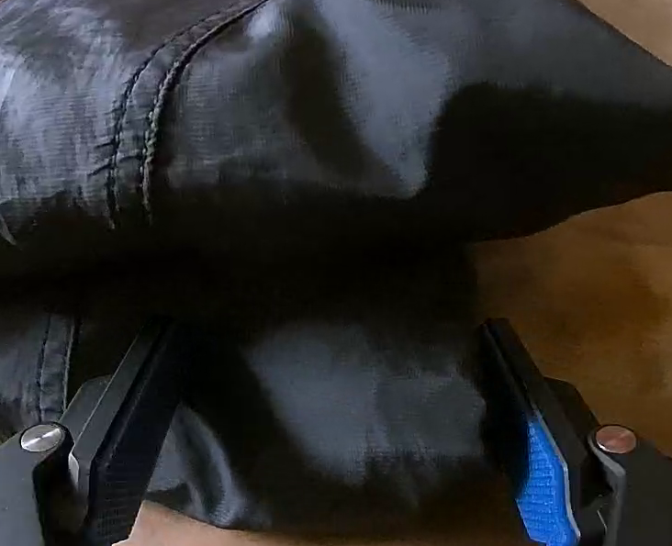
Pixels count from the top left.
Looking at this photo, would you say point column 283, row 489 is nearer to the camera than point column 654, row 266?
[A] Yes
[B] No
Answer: A
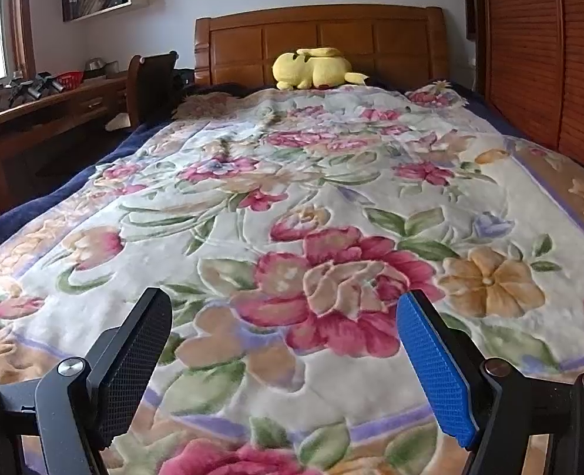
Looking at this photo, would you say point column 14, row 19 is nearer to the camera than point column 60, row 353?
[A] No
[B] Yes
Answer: A
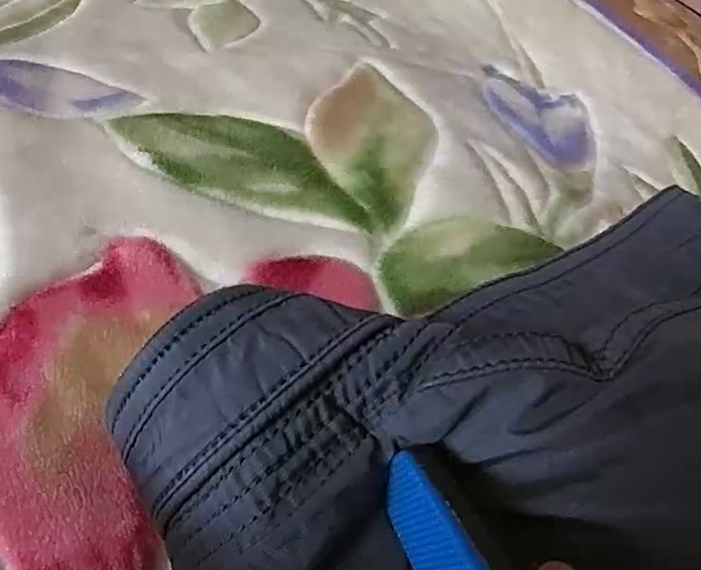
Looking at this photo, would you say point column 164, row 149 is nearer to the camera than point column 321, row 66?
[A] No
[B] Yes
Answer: B
